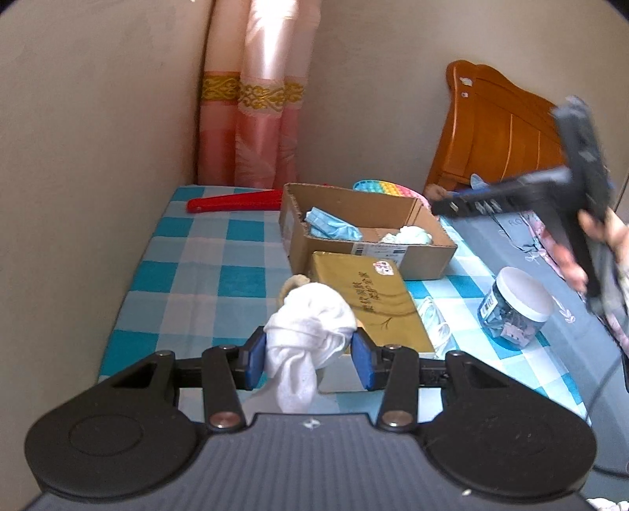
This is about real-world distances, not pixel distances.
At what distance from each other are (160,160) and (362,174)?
103.7cm

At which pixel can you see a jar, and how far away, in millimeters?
(514, 304), 293 millimeters

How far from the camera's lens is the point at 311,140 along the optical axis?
3.748 ft

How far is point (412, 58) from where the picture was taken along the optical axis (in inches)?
37.55

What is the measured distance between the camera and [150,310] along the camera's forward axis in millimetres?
276

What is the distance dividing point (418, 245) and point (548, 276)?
2.452 feet

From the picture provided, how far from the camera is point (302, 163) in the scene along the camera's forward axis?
3.927 feet

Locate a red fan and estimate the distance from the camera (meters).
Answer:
(236, 203), 0.465 meters

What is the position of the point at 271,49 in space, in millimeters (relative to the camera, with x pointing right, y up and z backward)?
(-73, 398, -433)

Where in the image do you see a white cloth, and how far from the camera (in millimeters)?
[307, 331], 135 millimeters

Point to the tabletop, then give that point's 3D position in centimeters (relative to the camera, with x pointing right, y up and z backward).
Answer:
(205, 275), at (-12.7, -1.3, -33.6)

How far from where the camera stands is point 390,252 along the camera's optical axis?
0.350m

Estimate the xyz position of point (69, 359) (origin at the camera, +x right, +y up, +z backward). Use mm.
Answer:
(-185, -73, -158)

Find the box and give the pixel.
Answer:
(366, 235)

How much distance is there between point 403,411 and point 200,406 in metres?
0.204

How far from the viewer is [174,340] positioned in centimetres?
25.5

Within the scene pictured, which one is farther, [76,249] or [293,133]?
[293,133]

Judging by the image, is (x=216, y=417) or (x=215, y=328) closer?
(x=216, y=417)

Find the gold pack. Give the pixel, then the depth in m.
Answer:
(369, 298), 0.261 m

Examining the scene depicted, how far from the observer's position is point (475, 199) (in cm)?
20.2

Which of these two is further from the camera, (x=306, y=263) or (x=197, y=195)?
(x=197, y=195)

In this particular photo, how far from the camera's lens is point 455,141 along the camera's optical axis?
1.033 metres

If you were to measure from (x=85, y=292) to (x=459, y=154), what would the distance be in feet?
4.232
